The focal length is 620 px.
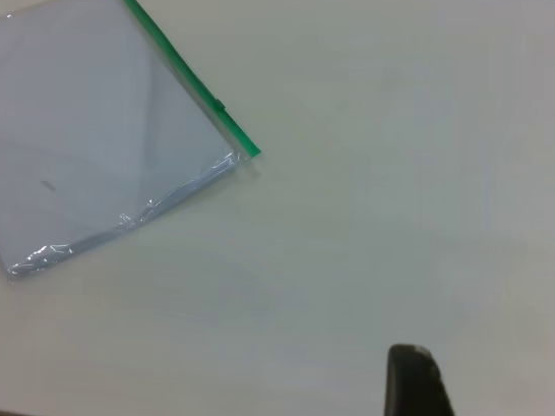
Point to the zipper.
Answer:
(183,66)

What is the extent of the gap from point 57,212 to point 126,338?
0.431ft

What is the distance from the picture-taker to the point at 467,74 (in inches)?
24.65

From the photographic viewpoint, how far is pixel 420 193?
550mm

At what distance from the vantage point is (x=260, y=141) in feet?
1.90

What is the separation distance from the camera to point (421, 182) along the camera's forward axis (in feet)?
1.83

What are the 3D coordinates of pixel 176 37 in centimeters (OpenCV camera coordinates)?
(-10.4, -17.6, 64.2)

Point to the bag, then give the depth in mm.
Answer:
[91, 122], 578 mm

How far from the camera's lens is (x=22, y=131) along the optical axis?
571 millimetres

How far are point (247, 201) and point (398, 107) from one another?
0.596ft

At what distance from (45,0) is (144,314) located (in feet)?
1.24

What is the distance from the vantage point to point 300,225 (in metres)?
0.53

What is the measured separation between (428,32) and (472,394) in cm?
37.9

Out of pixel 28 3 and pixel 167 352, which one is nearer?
pixel 167 352

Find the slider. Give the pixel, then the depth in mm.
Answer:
(220, 105), 594 mm

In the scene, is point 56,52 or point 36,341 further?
point 56,52

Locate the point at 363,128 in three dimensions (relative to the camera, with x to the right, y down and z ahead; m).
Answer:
(0.081, -0.075, 0.587)

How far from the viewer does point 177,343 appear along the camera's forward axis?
1.546ft

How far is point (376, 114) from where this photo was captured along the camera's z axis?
0.60 meters

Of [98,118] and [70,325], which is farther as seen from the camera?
[98,118]
